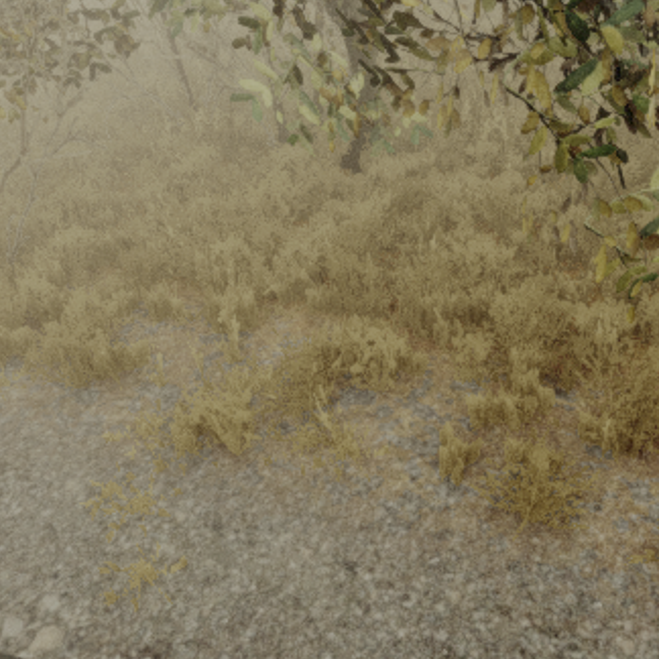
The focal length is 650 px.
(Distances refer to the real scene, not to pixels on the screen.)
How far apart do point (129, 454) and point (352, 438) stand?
171cm

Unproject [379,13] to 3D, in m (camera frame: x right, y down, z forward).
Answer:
(0.35, -2.01, 4.35)

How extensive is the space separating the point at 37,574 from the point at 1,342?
274cm

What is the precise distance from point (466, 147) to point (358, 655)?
6.71m

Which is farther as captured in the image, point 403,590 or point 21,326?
point 21,326

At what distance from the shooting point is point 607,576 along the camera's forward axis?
12.1 ft

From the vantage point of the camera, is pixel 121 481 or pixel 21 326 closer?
pixel 121 481

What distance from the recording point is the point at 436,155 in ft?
28.3

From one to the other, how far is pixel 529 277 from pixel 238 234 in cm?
340

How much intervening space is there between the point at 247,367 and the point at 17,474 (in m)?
1.94

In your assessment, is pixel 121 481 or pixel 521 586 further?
pixel 121 481

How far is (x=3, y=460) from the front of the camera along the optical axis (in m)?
5.37

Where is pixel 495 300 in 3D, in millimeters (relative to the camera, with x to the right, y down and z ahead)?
(1572, -259, 5999)

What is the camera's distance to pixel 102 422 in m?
5.56

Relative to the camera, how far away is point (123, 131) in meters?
10.2

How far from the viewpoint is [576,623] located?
3.51 metres

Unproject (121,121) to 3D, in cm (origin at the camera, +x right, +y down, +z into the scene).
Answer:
(-329, -330, 1119)

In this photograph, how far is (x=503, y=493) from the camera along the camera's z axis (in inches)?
158

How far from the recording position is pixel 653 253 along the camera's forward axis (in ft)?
20.6

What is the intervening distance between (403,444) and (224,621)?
1761 mm

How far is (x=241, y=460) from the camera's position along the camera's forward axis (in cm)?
496

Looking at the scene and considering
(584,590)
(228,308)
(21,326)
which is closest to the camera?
(584,590)

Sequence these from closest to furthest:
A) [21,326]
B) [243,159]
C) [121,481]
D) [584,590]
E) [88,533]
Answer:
[584,590] → [88,533] → [121,481] → [21,326] → [243,159]
